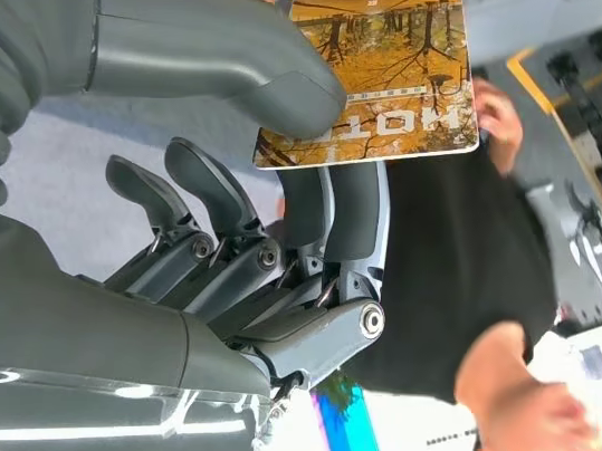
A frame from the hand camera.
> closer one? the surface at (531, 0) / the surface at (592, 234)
Comparing the surface at (531, 0) and the surface at (592, 234), the smaller distance from the camera belongs to the surface at (531, 0).
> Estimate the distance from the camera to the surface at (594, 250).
The camera sees the surface at (594, 250) at a depth of 180 centimeters.
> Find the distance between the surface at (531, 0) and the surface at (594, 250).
The surface at (531, 0) and the surface at (594, 250) are 165 centimeters apart.
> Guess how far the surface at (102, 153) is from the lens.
The distance from the camera to the surface at (102, 153) is 186 centimeters.
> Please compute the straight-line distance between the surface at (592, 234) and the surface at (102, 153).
The direct distance between the surface at (592, 234) and the surface at (102, 153) works out to 193 centimeters.
